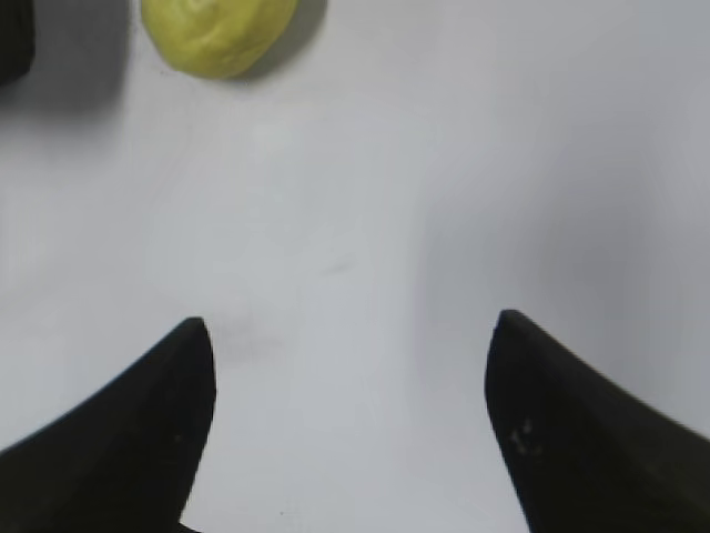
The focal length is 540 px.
(1) Of the two, the surface at x=525, y=180 and the surface at x=537, y=401, which one is farther back? Reply in plain English.
Solution: Probably the surface at x=525, y=180.
(2) the depth at the surface at x=515, y=116? Reply in plain English.
Solution: I'd say 29.5 cm.
(3) Where along the depth axis is the surface at x=315, y=33, counting from the camera? Reply in plain English.
Solution: 29.3 cm or so.
(4) I'd like the distance from the camera to the surface at x=460, y=168. Reply in plain English.
Solution: Its depth is about 30.2 cm.
(5) What depth would a depth sensor at the camera report for the surface at x=214, y=103? Reply in plain English.
Solution: Approximately 30.4 cm.
(6) Checking: how far is the surface at x=294, y=187 from my camera right now? Reply in plain English.
Solution: Approximately 30.9 cm.
(7) Any idea how far the surface at x=515, y=116 is from the surface at x=214, y=103? Reply in plain English.
Solution: Estimated: 16.5 cm.
